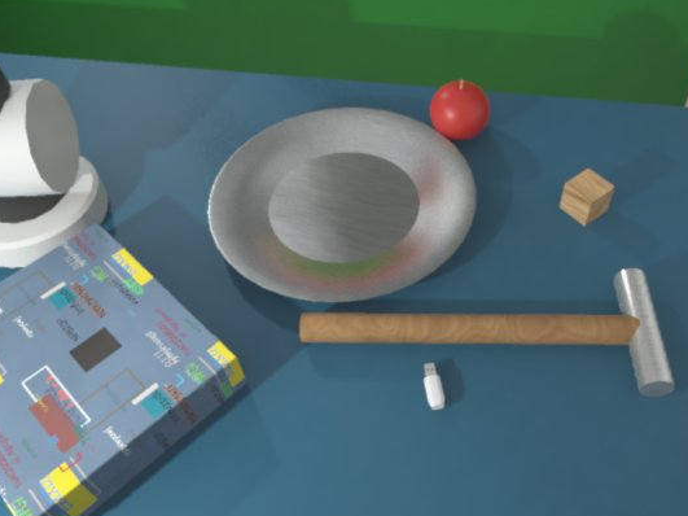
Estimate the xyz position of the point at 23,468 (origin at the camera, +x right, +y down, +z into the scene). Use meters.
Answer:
(-0.221, 0.146, 0.486)

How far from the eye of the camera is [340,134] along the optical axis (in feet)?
2.39

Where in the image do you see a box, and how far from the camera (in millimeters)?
[73, 379], 528 millimeters

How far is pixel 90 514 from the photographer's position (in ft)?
1.66

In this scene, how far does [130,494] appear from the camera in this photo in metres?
0.51

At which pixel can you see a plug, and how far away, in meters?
(433, 387), 0.530 meters

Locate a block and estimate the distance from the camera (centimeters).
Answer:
[586, 196], 61.3 centimeters

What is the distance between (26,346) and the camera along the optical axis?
1.805 feet

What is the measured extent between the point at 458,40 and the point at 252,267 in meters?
0.66

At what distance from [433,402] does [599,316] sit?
6.20 inches

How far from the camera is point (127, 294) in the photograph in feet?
1.88

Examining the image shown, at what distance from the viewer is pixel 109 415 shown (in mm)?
506

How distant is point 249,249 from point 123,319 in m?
0.13

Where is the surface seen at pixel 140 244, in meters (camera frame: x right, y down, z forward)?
(-0.197, -0.014, 0.667)

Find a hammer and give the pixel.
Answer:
(518, 329)

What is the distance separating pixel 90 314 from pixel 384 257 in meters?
0.26

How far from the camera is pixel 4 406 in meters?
0.52

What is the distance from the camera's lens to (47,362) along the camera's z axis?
0.54 meters
